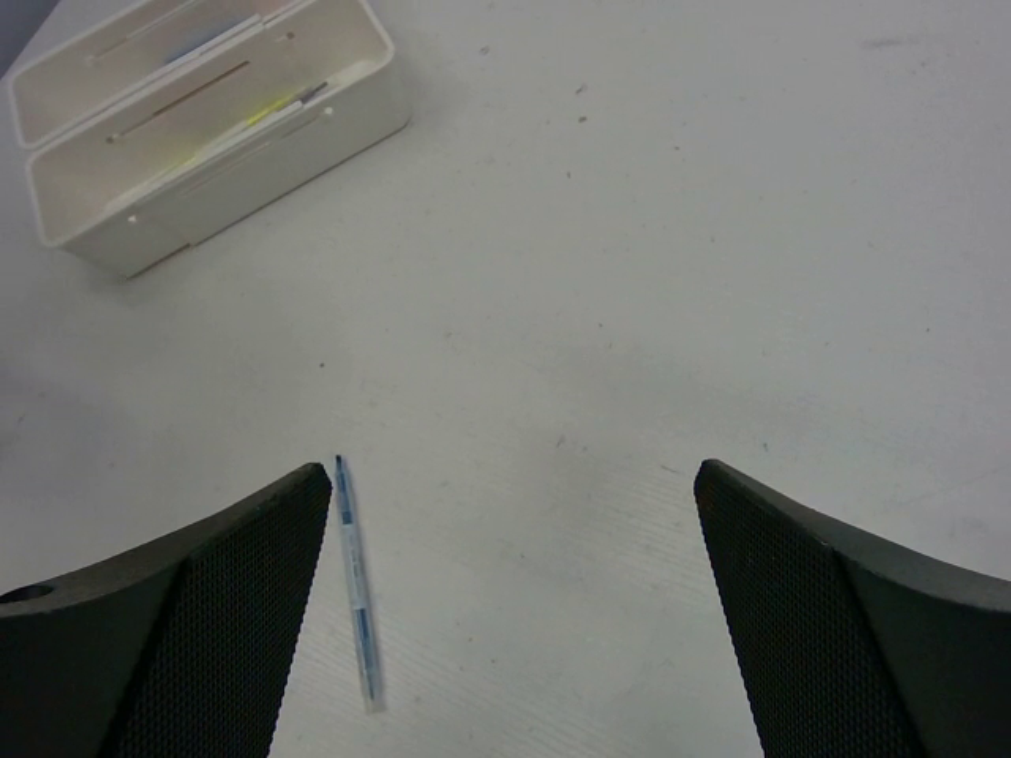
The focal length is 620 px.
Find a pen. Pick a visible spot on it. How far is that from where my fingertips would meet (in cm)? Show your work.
Where the fingertips would meet: pixel (512, 463), depth ≈ 14.9 cm
Pen: pixel (356, 578), depth ≈ 35.3 cm
Forward = object depth - fingertip depth = 35.3 - 14.9 = 20.4 cm
Right of the fingertips ≈ -9.1 cm
Down from the fingertips ≈ 9.0 cm
Distance = √(forward² + right² + down²) = √(20.4² + (-9.1)² + 9.0²) = 24.1 cm
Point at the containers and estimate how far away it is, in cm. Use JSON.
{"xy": [207, 133], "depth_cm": 48.4}
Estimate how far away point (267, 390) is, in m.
0.41
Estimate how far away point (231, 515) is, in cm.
10.9
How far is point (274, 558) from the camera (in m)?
0.12
